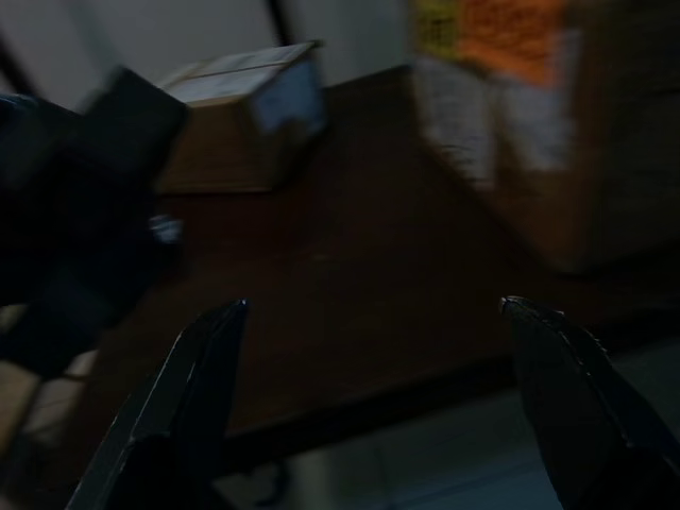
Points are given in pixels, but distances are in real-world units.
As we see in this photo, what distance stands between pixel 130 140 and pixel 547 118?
0.20 metres

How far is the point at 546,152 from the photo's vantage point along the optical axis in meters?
0.24

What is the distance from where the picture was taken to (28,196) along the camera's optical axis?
0.12m

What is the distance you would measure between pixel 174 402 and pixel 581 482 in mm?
71

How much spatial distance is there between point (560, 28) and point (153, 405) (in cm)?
22.7

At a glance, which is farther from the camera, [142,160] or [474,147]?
[474,147]

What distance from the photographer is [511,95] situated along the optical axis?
24.9cm

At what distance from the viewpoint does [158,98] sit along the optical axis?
137 mm

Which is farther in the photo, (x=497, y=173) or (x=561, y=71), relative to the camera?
(x=497, y=173)

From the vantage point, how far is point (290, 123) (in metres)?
0.51

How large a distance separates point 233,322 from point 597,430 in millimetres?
73

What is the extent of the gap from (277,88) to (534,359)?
45.5 centimetres

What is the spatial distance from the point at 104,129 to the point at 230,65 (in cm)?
46.3

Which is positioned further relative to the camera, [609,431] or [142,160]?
[142,160]

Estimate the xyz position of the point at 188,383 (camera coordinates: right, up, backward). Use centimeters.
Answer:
(-2.5, -2.2, -7.4)

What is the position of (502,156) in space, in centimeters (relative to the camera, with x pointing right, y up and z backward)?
(11.0, 6.4, -28.4)

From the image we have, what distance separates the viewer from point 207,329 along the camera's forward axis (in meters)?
0.09

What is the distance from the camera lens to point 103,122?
129mm

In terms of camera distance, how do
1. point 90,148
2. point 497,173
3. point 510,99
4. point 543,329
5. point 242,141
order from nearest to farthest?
point 543,329 → point 90,148 → point 510,99 → point 497,173 → point 242,141

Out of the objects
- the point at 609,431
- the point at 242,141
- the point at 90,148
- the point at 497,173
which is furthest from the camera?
the point at 242,141

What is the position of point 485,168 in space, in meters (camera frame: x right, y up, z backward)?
(0.109, 0.062, -0.312)

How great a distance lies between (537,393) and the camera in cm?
9.2

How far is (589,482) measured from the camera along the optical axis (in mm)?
72
